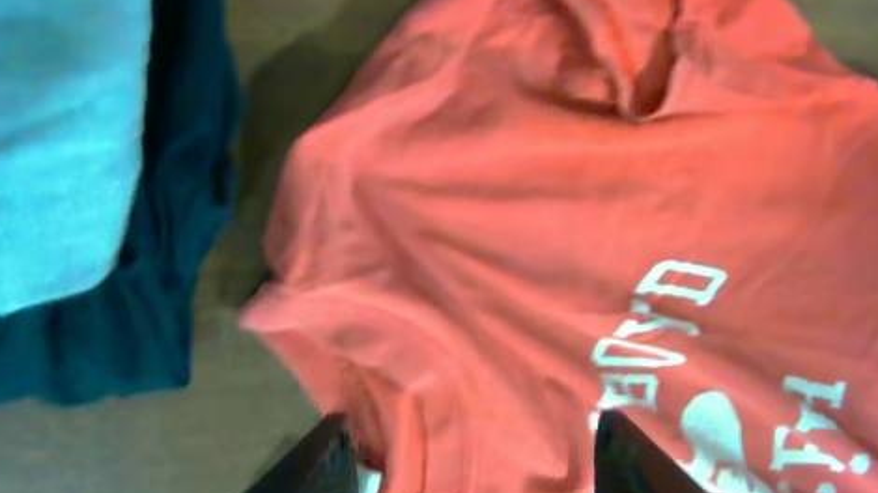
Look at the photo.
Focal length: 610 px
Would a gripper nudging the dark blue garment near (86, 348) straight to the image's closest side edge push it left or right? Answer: left
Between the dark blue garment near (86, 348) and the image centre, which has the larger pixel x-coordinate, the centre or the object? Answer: the centre
